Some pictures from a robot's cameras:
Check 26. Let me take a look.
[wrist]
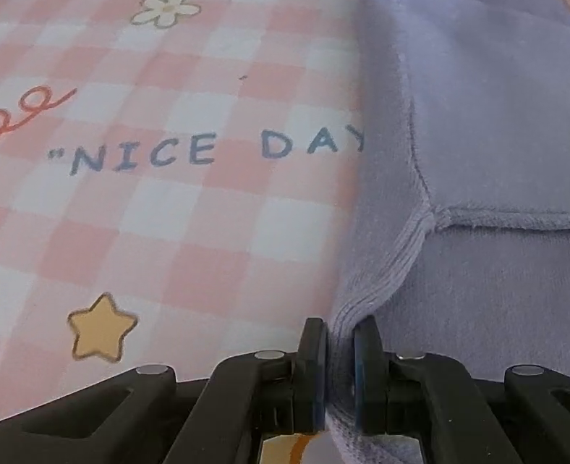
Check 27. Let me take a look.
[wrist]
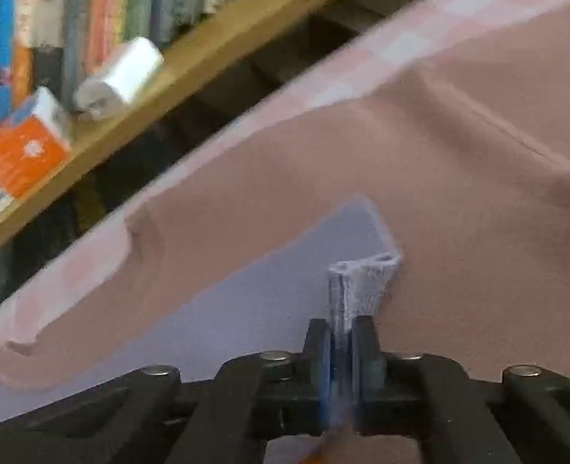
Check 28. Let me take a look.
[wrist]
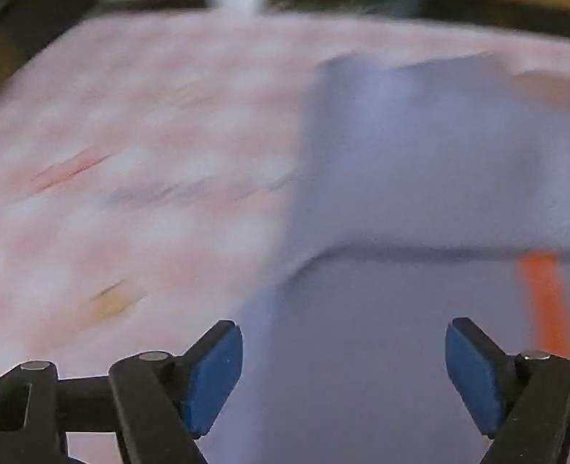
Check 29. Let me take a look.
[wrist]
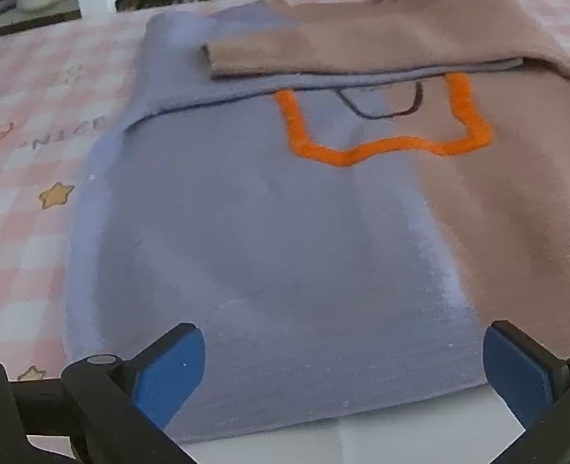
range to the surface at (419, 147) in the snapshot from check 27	22 cm
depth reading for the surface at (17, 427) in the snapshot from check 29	7 cm
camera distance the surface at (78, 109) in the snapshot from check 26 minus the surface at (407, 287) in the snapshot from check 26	6 cm
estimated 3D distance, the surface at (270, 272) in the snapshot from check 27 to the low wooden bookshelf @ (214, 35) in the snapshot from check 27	21 cm
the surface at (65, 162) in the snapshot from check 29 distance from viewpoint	37 cm
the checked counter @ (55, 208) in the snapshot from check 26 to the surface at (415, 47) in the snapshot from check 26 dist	17 cm
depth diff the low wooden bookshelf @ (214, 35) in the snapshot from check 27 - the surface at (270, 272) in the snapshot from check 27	14 cm
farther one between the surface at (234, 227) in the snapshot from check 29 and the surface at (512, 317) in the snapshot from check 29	the surface at (234, 227) in the snapshot from check 29
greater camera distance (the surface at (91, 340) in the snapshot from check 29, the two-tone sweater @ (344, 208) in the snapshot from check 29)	the two-tone sweater @ (344, 208) in the snapshot from check 29
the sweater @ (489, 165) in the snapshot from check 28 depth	28 cm
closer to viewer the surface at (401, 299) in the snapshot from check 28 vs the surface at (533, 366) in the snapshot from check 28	the surface at (533, 366) in the snapshot from check 28
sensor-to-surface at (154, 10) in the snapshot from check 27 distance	36 cm
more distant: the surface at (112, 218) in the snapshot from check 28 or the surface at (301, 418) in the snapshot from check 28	the surface at (112, 218) in the snapshot from check 28
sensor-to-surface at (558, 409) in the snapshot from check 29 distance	8 cm
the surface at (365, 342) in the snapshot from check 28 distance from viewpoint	22 cm
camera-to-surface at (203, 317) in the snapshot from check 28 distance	25 cm
